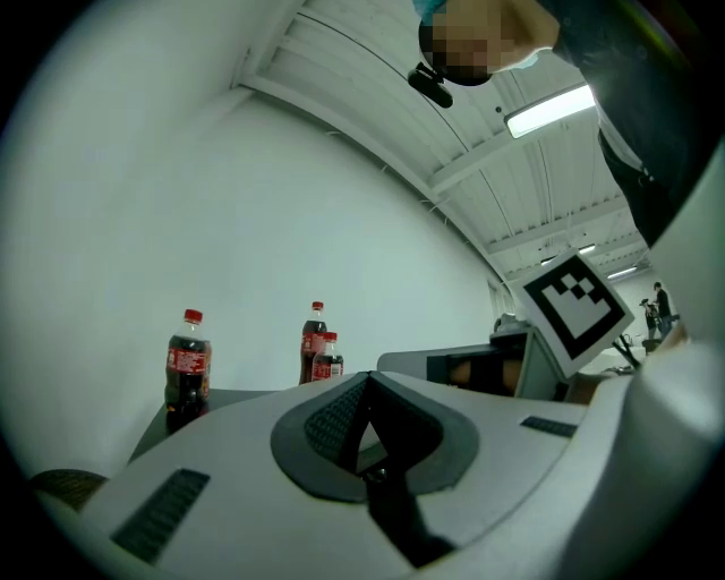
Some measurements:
distance the surface at (322,326) to the surface at (401,306) ... 81.8 cm
measured depth of the surface at (421,309) ... 128.3 cm
camera depth of the surface at (292,382) ... 61.7 cm
nearest pick (the surface at (348,162), the surface at (370,329)) ... the surface at (370,329)
camera range to the surface at (322,326) ... 40.9 cm
the surface at (384,152) depth (from camera) ... 124.9 cm
